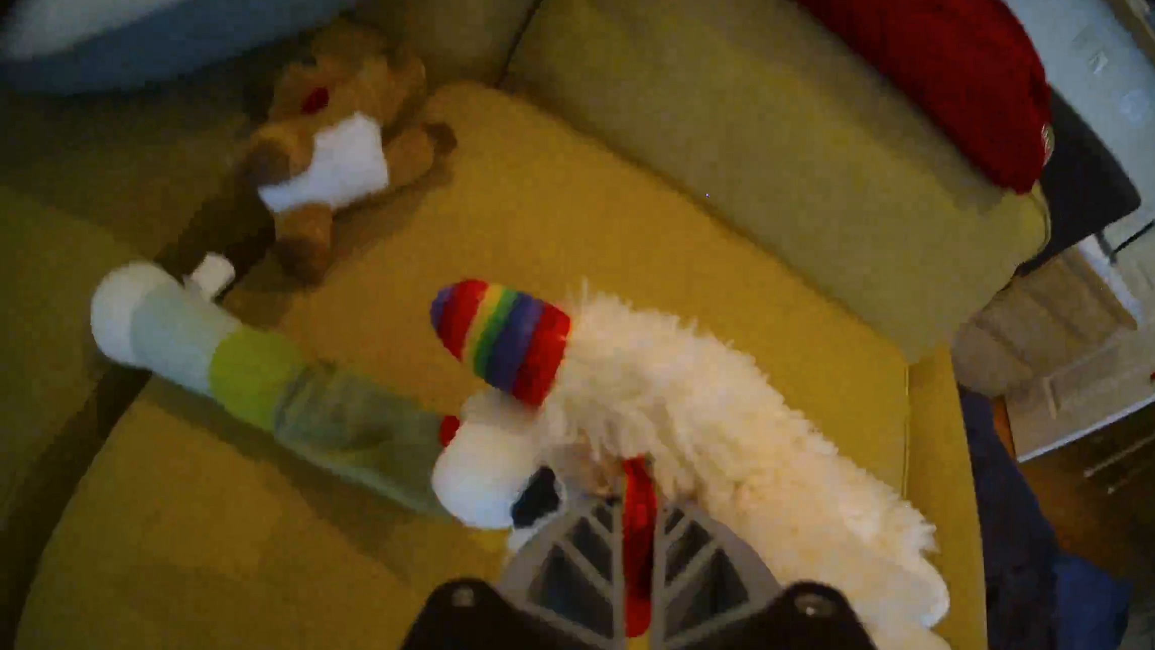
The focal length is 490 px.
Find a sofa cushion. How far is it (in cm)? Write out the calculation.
Location: (660, 43)
Endpoints: (722, 217), (841, 42)
Apparent size = sqrt((841 - 722)^2 + (217 - 42)^2) = 212 px
Real size: about 20.8 cm
Distance from the camera = focal length * real size / apparent size = 490 * 20.8 / 212 = 48.1 cm
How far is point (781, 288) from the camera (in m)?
0.509
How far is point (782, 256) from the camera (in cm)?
51.9
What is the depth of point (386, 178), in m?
0.302
